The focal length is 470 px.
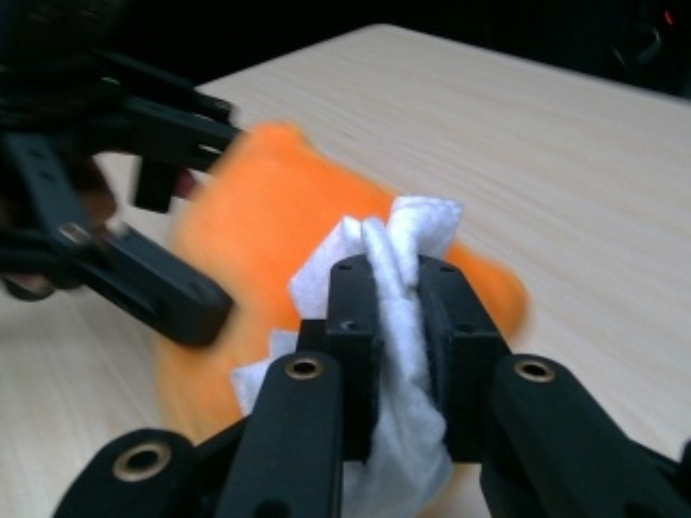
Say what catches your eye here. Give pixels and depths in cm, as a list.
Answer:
- white wad (396, 283): 9.7 cm
- plush (258, 216): 13.9 cm

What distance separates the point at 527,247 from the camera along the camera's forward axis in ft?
1.005

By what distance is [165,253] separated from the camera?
134 mm

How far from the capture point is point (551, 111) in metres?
0.442

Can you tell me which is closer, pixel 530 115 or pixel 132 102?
pixel 132 102

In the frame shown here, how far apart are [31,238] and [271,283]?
0.210 feet

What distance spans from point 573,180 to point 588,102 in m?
0.142

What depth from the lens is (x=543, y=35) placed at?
138.8 centimetres

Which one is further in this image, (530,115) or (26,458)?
(530,115)

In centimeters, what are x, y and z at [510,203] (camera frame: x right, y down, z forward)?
(12.0, -4.0, 34.1)

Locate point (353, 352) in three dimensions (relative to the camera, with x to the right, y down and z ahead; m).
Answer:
(0.001, 0.015, 0.073)

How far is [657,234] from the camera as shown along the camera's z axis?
0.307 meters

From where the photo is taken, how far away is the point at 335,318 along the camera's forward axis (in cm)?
7.7

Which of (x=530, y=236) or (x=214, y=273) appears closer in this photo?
(x=214, y=273)

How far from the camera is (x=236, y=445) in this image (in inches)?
2.48

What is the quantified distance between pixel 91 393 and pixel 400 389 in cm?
22.4

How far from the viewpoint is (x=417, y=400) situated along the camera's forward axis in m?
0.078
